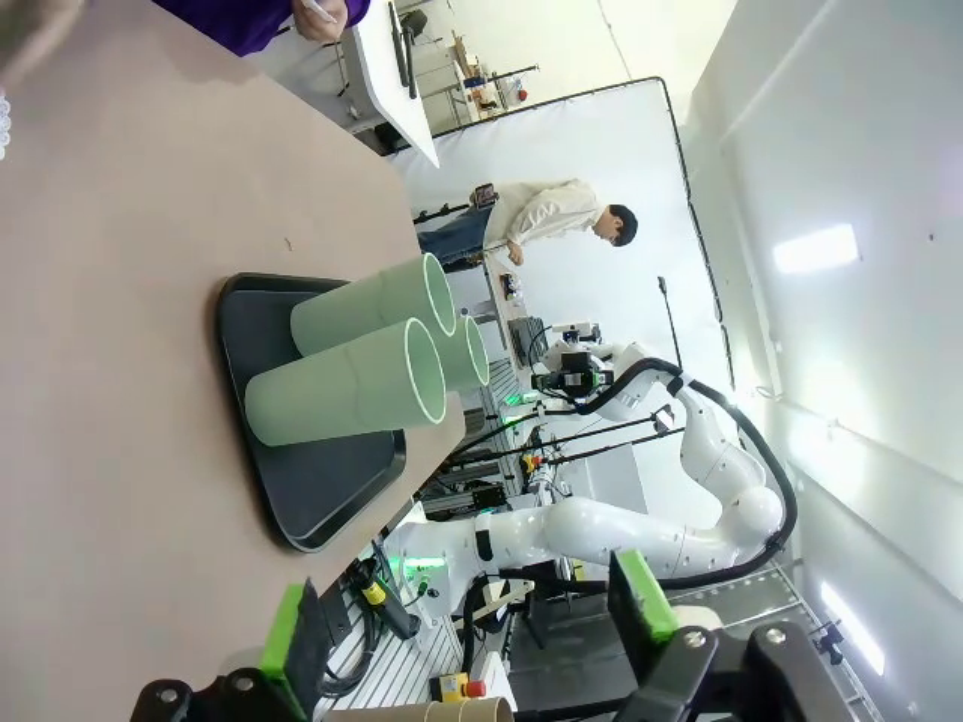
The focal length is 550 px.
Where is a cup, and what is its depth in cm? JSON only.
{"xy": [379, 382], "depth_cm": 39.3}
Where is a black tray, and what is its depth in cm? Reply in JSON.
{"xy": [316, 485], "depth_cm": 51.9}
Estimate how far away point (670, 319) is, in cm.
307.5
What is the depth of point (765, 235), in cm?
338.1
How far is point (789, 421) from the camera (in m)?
3.604
